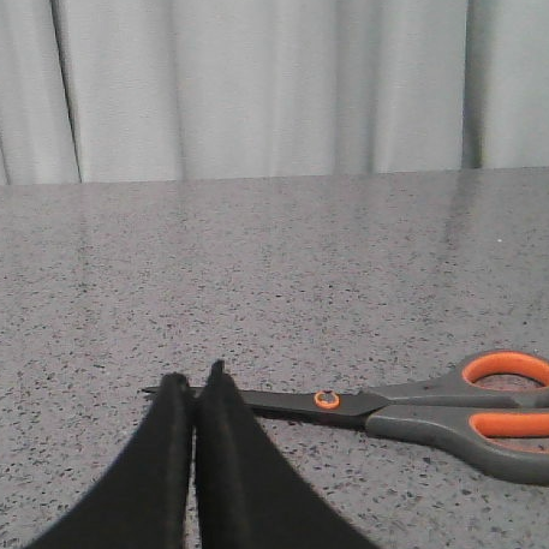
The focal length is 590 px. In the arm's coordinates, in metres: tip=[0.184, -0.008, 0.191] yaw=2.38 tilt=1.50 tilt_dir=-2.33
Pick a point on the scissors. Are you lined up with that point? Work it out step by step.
Scissors: at (412, 410)
Where the gripper would land if it went straight down: below the picture
Error right in the picture ≈ 0.087 m
Error up in the picture ≈ 0.100 m
Picture right, in the arm's axes = (cos(yaw), sin(yaw)) = (cos(2.38), sin(2.38)) = (-0.724, 0.690)
Picture up, in the arm's axes = (-sin(yaw), cos(yaw)) = (-0.690, -0.724)
Move = error right × picture right + error up × picture up = 0.087 × (-0.724, 0.690) + 0.100 × (-0.690, -0.724) = (-0.132, -0.012) m
New position = tip + move = (0.184, -0.008) + (-0.132, -0.012) = (0.052, -0.020) m
Distance to move = √((-0.132)² + (-0.012)²) = 0.133 m
Lined up (within 0.02 m)? 0.133 ≥ 0.02, so no
